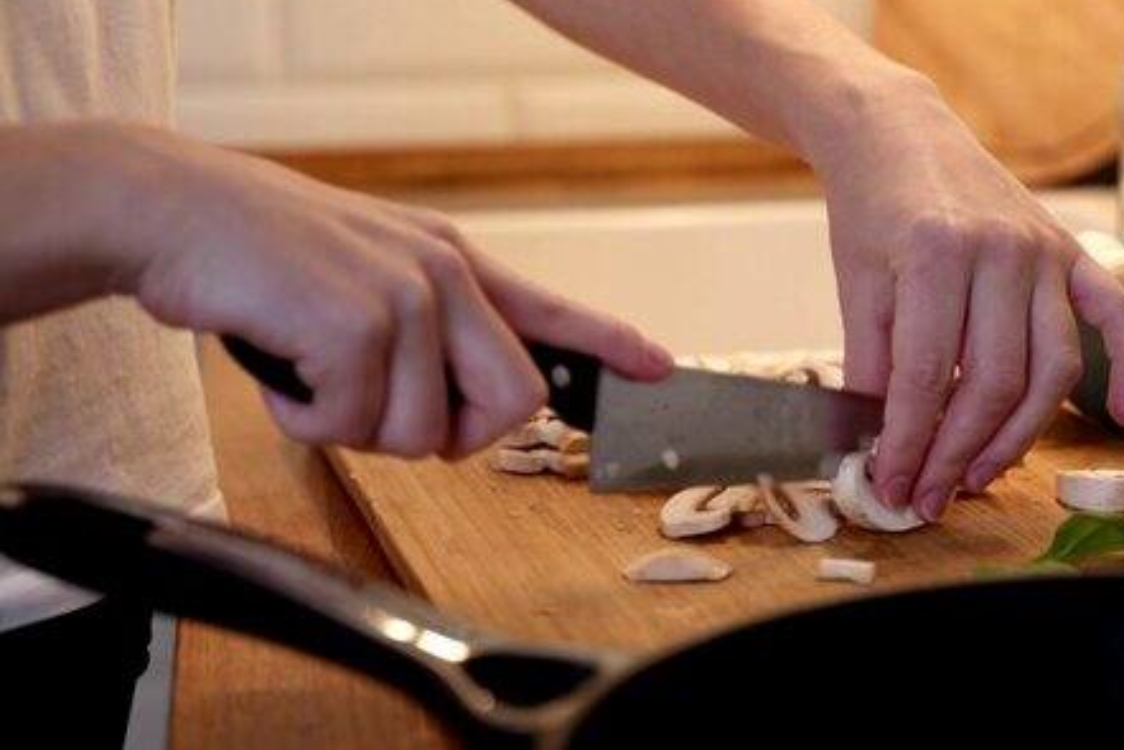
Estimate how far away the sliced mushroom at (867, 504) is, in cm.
102.7
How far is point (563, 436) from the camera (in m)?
1.159
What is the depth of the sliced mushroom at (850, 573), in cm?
98.0
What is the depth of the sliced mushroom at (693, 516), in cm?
103.4
